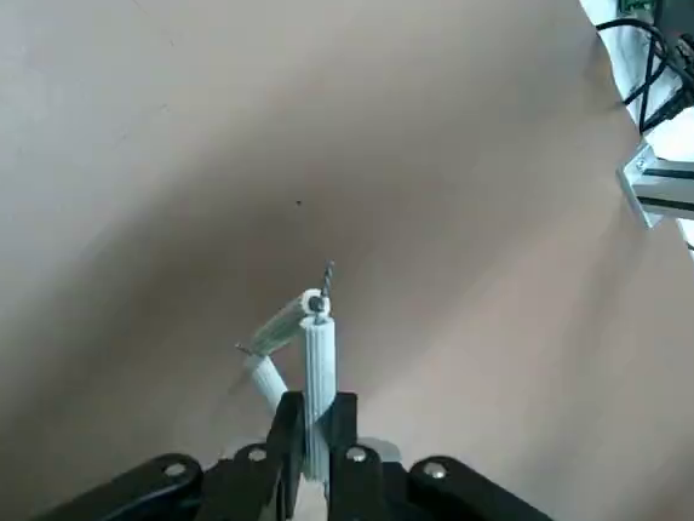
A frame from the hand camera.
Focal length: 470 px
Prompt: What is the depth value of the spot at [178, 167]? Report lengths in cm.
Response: ~33.0 cm

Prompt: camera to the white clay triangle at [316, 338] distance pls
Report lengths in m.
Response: ~0.142 m

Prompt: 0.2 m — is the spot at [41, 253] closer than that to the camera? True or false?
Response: False

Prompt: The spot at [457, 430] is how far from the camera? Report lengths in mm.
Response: ~478 mm

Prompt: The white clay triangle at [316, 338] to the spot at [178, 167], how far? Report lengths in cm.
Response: ~23.6 cm

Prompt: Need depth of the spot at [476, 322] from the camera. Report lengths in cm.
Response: ~45.2 cm

